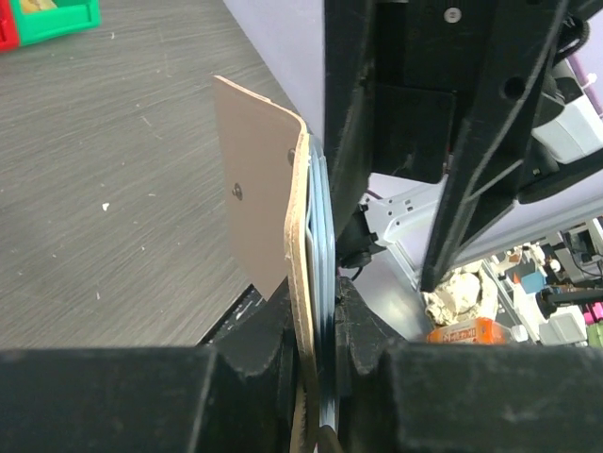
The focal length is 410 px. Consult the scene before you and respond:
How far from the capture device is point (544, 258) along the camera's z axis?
1.28 meters

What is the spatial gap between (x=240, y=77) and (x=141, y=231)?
0.41 metres

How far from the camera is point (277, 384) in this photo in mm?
76

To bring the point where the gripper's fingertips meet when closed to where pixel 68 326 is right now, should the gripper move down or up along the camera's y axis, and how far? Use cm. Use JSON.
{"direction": "down", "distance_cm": 7.7}

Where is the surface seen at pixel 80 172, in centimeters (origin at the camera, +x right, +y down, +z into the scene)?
(-25.0, -6.1, 47.2)

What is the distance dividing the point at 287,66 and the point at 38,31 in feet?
1.64

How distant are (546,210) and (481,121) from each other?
0.77 metres

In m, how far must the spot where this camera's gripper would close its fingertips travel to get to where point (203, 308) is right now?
0.40

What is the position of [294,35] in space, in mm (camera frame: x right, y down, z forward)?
(-14, -390, 833)

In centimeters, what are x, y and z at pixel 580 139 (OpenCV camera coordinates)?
(29.2, -9.1, 40.8)

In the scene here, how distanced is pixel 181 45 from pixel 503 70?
65.2cm

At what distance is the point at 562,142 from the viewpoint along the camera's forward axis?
412mm

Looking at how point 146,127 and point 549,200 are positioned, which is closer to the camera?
point 146,127

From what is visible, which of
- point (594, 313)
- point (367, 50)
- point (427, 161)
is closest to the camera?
point (367, 50)

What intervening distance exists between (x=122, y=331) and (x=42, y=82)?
0.988ft

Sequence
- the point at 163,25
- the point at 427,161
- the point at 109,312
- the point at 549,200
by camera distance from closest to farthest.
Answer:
the point at 427,161
the point at 109,312
the point at 163,25
the point at 549,200

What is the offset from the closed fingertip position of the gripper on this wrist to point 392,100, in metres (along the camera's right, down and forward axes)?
(0.038, -0.079, 0.043)

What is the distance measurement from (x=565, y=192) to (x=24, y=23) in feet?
2.89

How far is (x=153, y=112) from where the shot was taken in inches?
23.01

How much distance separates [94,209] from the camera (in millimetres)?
467

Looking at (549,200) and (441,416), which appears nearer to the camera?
(441,416)

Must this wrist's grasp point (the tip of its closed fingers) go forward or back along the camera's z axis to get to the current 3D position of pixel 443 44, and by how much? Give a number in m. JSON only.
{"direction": "forward", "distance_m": 0.022}

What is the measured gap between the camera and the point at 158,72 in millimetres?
625

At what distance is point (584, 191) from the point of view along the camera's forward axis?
746 mm

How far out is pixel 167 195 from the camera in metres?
0.55

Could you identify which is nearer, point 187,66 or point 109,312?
point 109,312

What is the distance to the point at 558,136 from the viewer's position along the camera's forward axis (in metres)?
0.40
